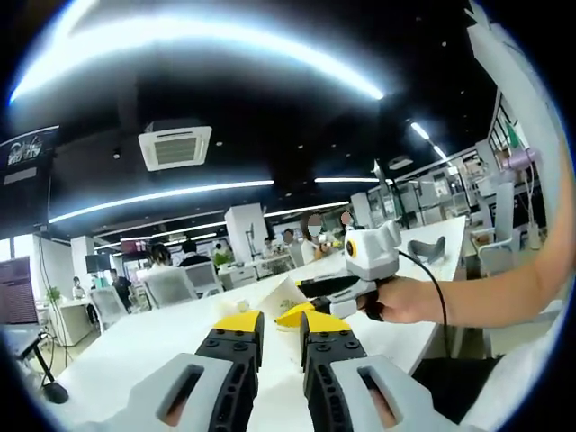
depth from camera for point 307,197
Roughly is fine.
Around 519 centimetres
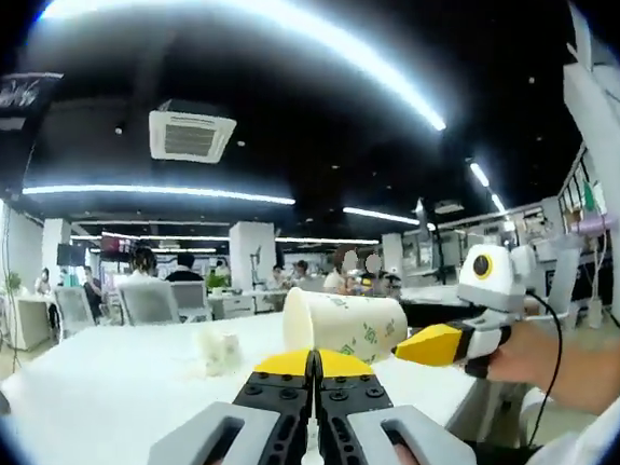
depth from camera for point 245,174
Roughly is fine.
Around 345 centimetres
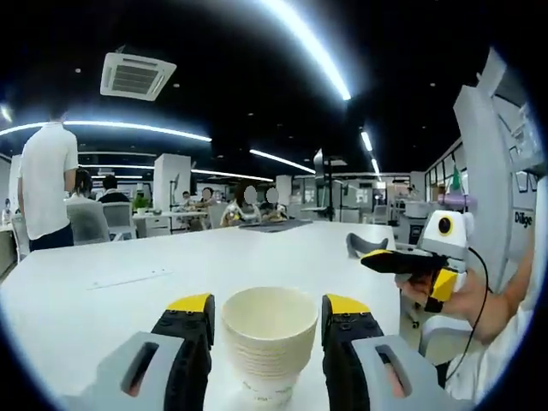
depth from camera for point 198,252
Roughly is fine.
Around 71 centimetres
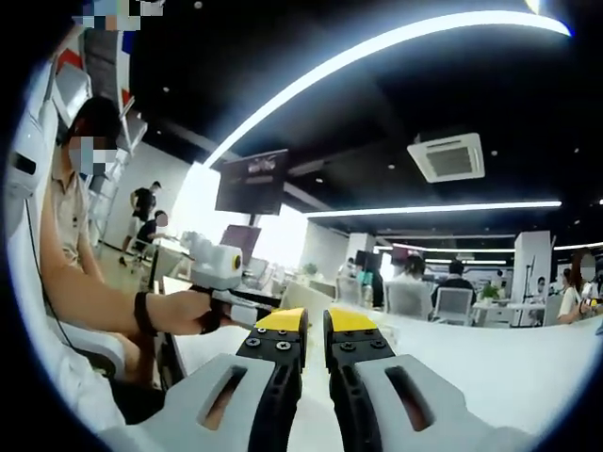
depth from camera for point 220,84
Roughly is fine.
Around 209 centimetres
